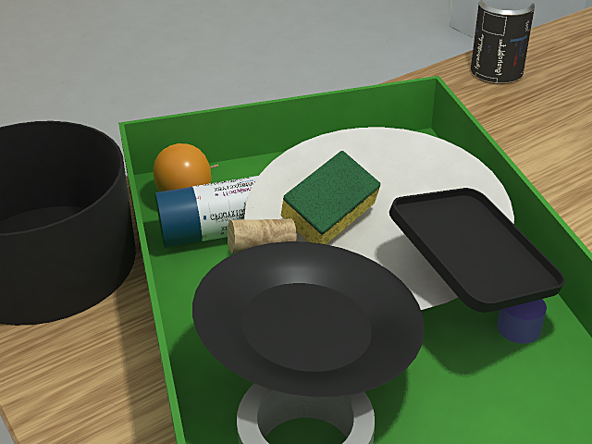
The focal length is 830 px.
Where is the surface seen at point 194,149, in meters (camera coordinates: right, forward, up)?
(-0.114, 0.928, 0.082)

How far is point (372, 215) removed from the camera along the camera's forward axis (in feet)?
2.812

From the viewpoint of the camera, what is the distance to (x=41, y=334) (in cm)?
79.8

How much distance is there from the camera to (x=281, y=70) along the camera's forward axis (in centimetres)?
258.6

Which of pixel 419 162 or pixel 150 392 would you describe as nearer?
pixel 150 392

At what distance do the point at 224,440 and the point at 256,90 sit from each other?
1890 millimetres

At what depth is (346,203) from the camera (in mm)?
811

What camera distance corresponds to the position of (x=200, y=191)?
874mm

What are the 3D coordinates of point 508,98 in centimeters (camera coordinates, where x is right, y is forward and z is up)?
(29.1, 114.5, 17.0)

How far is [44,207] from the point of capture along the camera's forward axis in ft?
3.130

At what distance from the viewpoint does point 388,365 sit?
0.670 m

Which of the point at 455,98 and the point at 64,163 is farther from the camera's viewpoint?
the point at 455,98

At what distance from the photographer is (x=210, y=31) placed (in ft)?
9.252

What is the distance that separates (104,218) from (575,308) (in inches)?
18.09

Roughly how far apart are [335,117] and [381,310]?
0.364 meters

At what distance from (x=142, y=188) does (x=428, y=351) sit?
0.406m
